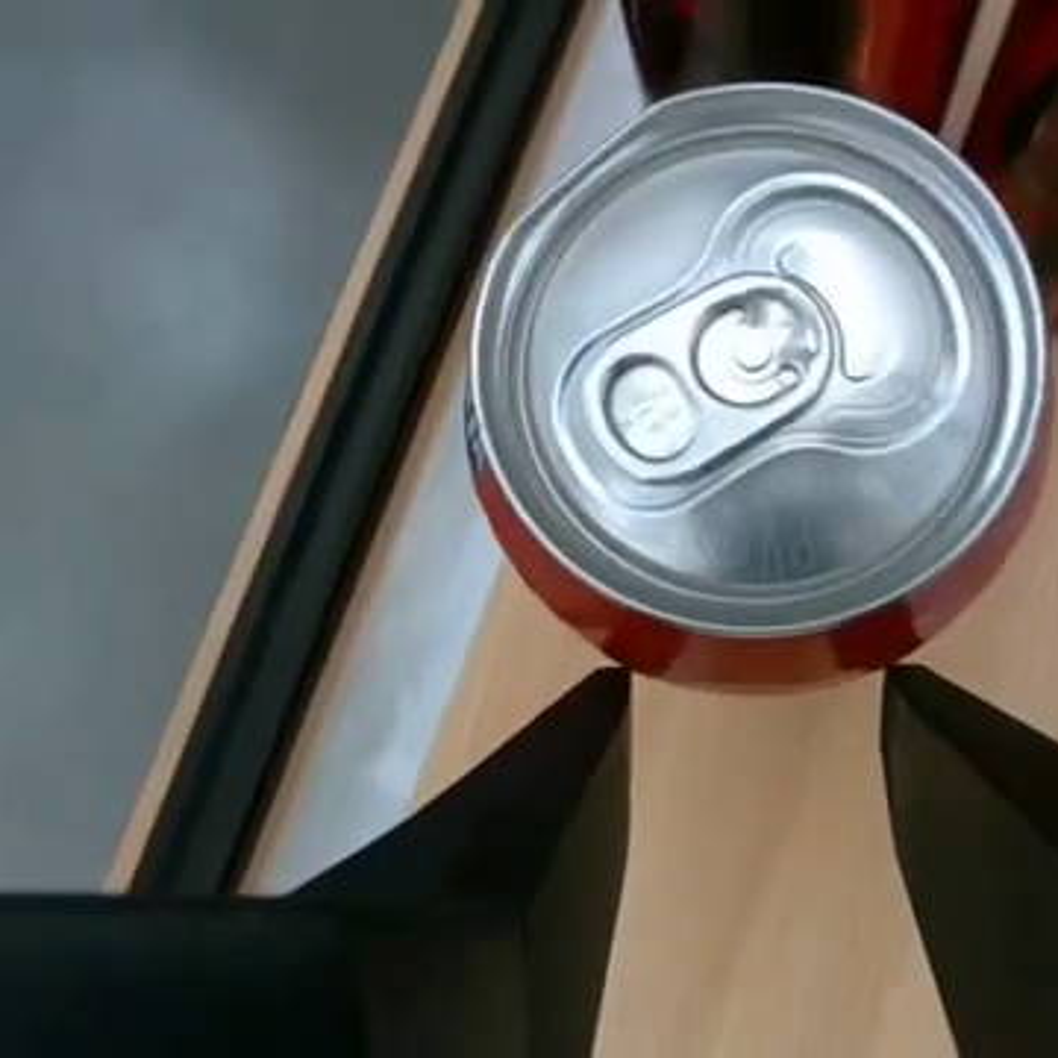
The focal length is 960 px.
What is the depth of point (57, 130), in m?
1.288
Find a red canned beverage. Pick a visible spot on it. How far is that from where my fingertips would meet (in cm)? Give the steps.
Where the fingertips would meet: at (749, 706), depth ~ 11.0 cm
Red canned beverage: at (753, 407), depth ~ 8.2 cm
Ahead = object depth - fingertip depth = 8.2 - 11.0 = -2.8 cm
Right of the fingertips ~ -0.2 cm
Down from the fingertips ~ -3.1 cm
Distance = sqrt(ahead**2 + right**2 + down**2) = sqrt((-2.8)**2 + (-0.2)**2 + (-3.1)**2) = 4.2 cm
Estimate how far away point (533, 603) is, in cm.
20.8
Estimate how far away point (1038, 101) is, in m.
0.140
